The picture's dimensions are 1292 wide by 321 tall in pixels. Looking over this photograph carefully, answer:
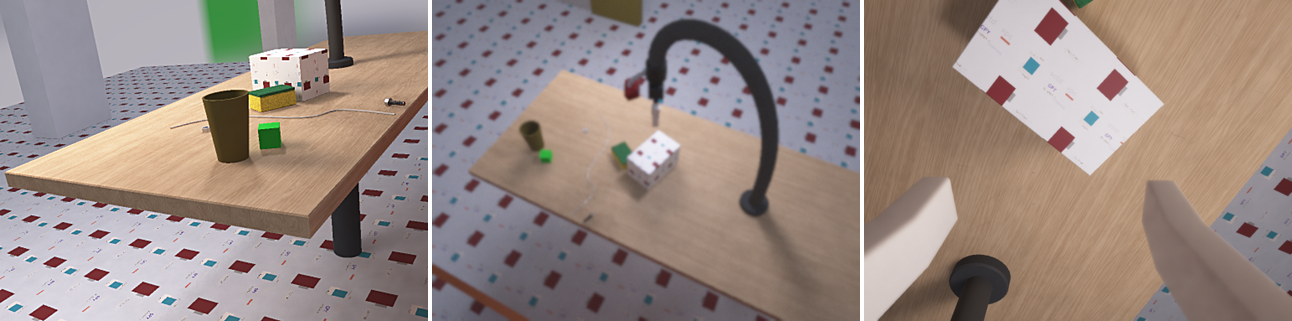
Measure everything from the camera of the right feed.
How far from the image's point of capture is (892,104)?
35.0 centimetres

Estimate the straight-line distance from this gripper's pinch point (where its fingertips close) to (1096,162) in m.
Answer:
0.19

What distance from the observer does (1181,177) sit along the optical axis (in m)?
0.41

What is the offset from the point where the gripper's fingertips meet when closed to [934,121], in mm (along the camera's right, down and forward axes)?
(-163, -60, 262)

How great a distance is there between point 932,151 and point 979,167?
0.200ft

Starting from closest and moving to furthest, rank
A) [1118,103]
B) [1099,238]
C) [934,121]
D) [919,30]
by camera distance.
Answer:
[1118,103] → [919,30] → [934,121] → [1099,238]

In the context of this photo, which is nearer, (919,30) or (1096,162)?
(1096,162)

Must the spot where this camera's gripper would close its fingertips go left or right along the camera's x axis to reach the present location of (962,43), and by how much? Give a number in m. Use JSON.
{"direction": "left", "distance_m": 0.114}

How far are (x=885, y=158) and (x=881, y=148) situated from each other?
1.5 centimetres

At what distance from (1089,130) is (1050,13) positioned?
0.10m

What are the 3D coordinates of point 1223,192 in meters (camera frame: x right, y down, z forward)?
(0.202, 0.044, 0.417)

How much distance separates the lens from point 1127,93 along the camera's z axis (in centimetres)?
25.4

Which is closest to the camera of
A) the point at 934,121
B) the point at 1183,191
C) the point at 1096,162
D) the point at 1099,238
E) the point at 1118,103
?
the point at 1118,103

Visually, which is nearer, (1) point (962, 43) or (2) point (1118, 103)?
(2) point (1118, 103)

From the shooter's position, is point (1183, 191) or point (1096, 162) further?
point (1183, 191)

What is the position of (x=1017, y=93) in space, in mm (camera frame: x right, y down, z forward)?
(-51, -56, 251)

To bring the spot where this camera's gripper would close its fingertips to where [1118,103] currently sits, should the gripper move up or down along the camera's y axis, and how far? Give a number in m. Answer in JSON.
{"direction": "up", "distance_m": 0.062}

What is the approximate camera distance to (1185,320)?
1477 millimetres

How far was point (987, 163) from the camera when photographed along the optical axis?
387 mm

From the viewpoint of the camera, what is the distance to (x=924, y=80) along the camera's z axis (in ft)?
1.11

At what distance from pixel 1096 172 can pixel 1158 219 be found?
0.32m

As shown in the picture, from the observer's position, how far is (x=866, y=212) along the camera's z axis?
41.6 centimetres

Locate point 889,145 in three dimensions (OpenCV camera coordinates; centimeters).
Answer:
(-23.5, -1.8, 37.3)

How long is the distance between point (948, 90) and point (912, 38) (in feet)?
0.20

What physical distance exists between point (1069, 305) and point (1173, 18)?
18.02 inches

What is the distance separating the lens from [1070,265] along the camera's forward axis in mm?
470

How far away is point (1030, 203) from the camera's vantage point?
41.7cm
